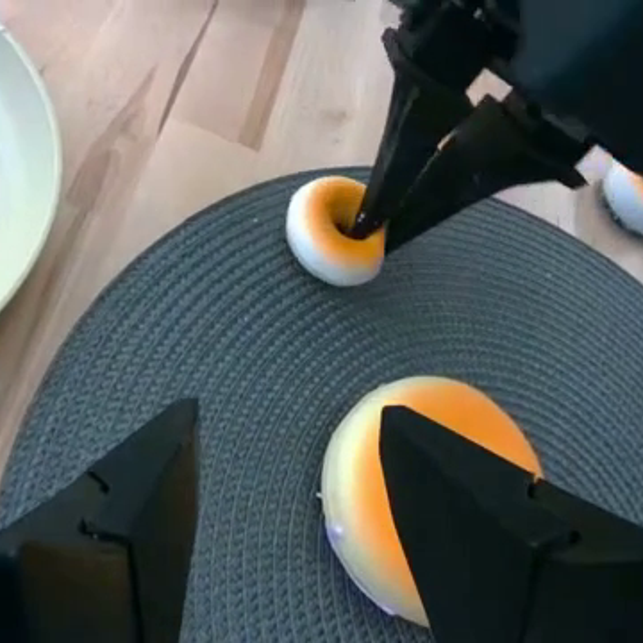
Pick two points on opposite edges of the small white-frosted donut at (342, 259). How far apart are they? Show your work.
Actual span ≈ 4.6 cm
Edge pixels: (335, 177), (335, 284)
Apparent span = 284 − 177 = 107 px
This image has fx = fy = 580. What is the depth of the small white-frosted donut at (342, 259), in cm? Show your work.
Distance from the camera = focal length × actual span / apparent span = 580 × 4.6 / 107 = 24.9 cm
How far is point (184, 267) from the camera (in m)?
0.23
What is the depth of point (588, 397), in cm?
27.0
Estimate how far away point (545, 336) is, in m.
0.28
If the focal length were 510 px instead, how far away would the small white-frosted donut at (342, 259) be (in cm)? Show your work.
Distance from the camera = focal length × actual span / apparent span = 510 × 4.6 / 107 = 21.9 cm
